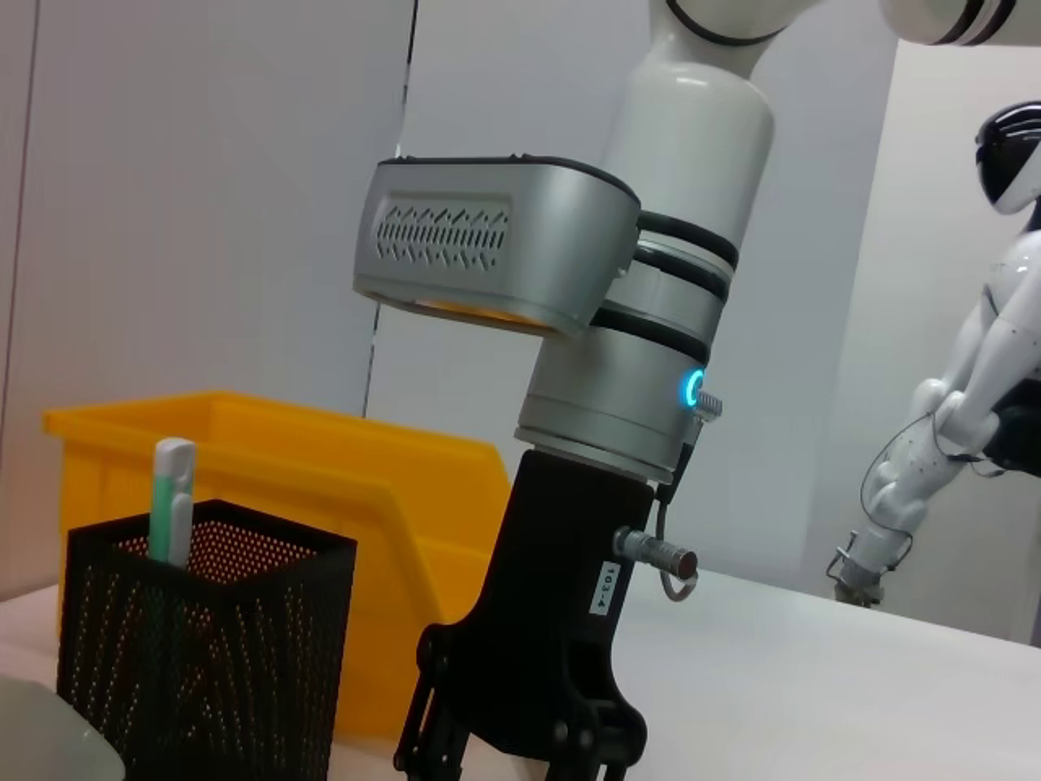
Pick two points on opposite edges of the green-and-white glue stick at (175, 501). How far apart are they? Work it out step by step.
Physical span: about 1.4 cm
Edges: (151, 500), (191, 503)
Span in the image = sqrt((191 - 151)^2 + (503 - 500)^2) = 40 px
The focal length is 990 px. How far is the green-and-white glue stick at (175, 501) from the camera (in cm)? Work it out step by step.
Depth = focal length * physical span / span in the image = 990 * 1.4 / 40 = 34.6 cm
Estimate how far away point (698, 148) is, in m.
0.32
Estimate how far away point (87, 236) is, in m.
0.56
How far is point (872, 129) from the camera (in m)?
0.77
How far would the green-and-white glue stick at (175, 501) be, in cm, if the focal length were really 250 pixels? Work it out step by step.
Depth = focal length * physical span / span in the image = 250 * 1.4 / 40 = 8.8 cm
